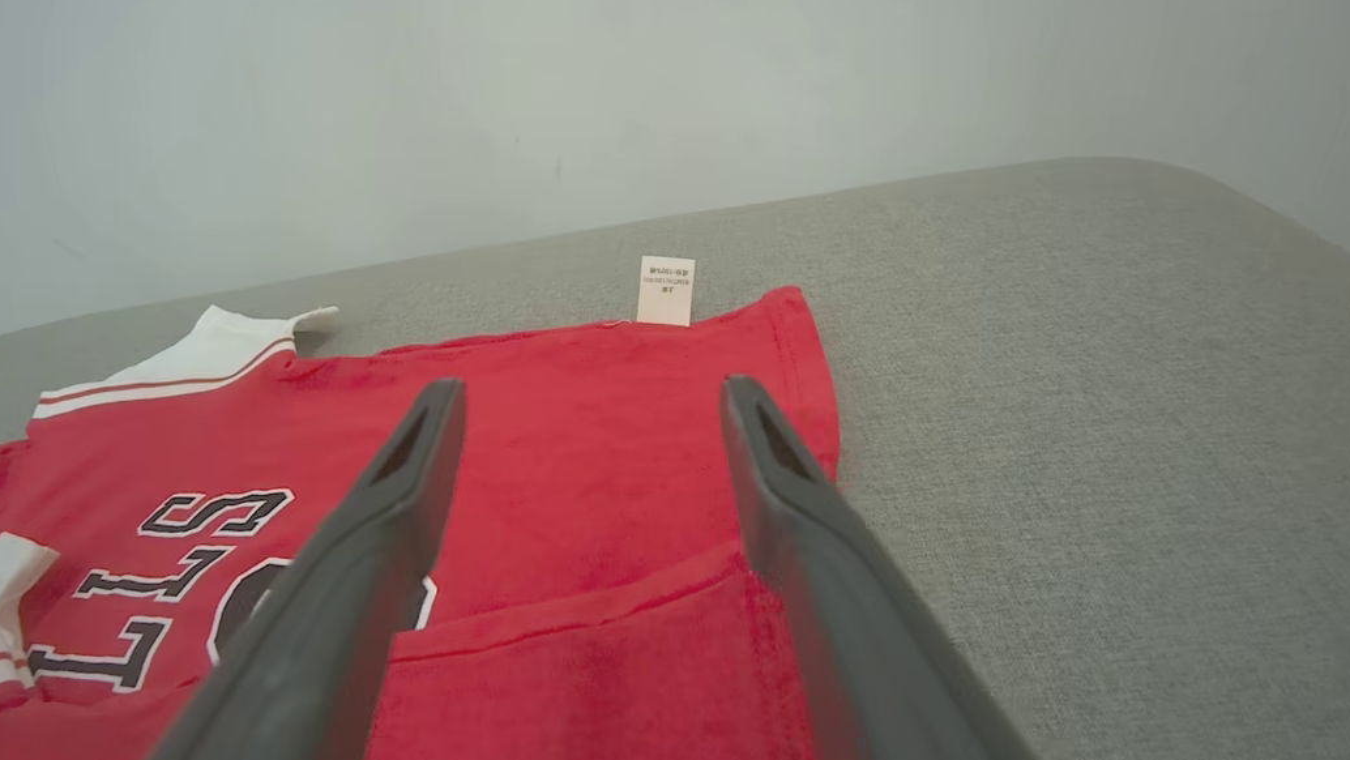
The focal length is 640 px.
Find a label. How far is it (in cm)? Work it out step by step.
Location: (663, 273)
Endpoints: (663, 323), (669, 258)
Apparent size = √((669 − 663)² + (323 − 258)²) = 65 px
True size ≈ 3.0 cm
Distance = focal length × true size / apparent size = 640 × 3.0 / 65 = 29.5 cm
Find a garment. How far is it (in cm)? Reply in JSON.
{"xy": [594, 680], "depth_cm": 17.3}
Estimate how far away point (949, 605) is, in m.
0.178
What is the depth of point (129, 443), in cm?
30.1
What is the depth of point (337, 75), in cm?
55.8
